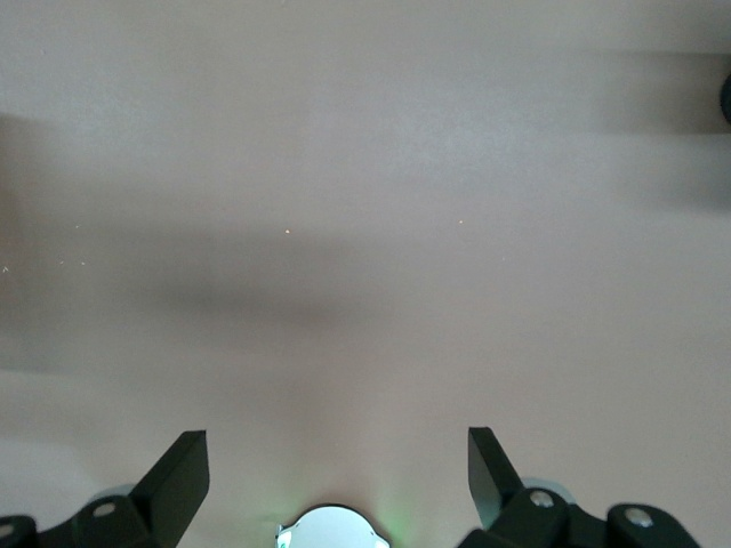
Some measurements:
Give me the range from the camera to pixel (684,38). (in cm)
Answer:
55.9 cm
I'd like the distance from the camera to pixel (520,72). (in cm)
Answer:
57.7 cm
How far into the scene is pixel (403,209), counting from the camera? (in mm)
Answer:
623 mm
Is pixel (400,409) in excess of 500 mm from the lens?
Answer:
yes
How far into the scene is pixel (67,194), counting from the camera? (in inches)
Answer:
25.1 in
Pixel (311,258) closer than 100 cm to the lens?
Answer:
yes
